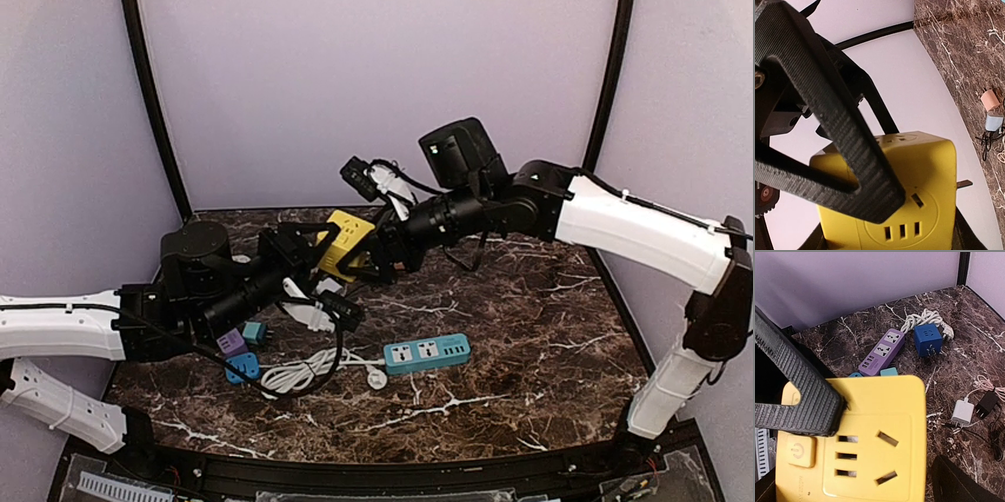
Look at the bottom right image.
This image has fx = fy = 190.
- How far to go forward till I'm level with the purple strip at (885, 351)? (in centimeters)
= 38.3
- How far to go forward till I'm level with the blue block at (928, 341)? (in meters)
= 0.359
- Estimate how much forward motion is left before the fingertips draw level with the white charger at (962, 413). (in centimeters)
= 21.7
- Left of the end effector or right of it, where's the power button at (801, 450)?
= left
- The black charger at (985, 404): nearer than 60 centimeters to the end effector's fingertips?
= Yes
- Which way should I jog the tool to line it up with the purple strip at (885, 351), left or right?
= right
